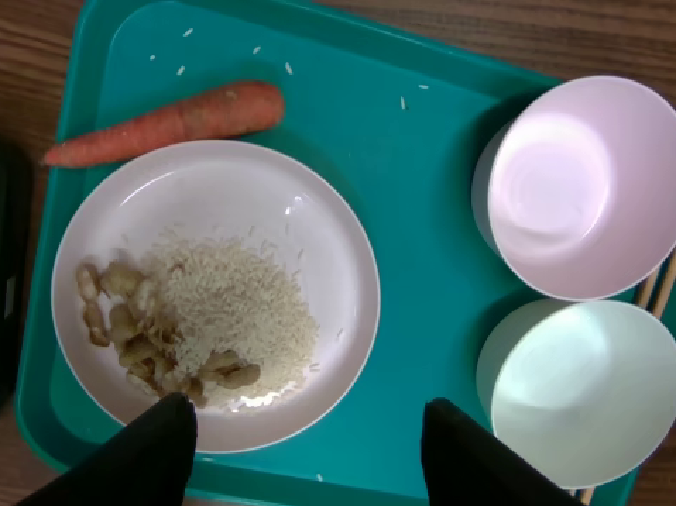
Input: Is the white bowl at [210, 189] located at a straight-line distance greater than 24 cm from the gripper's fingertips? Yes or no?
Output: no
Input: From the camera's view, is the carrot positioned to the right of the gripper? Yes or no?
Output: no
Input: To get to the carrot, what vertical direction in the photo does the white bowl at [210, 189] need to move in?
Output: up
